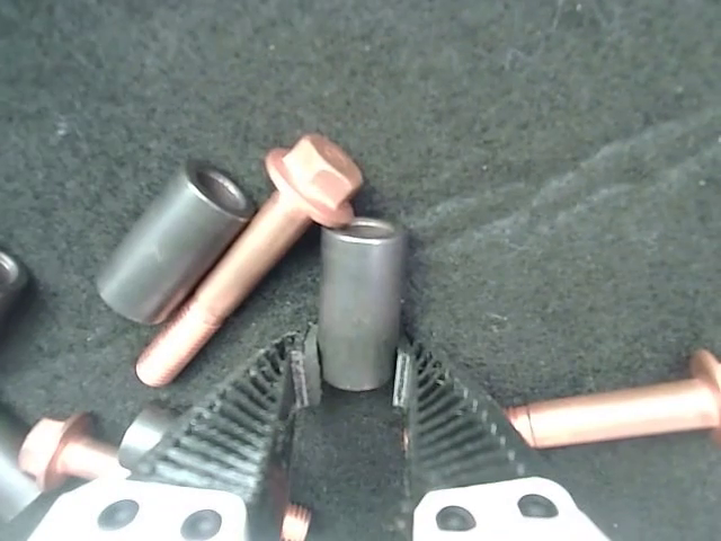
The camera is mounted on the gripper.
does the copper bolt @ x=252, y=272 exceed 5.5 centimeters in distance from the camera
Yep
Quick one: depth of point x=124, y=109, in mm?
123 millimeters
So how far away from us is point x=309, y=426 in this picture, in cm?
15 centimeters
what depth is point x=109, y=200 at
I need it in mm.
132 millimeters
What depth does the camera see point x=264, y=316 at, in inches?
5 inches
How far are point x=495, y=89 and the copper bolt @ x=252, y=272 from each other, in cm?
7 centimeters
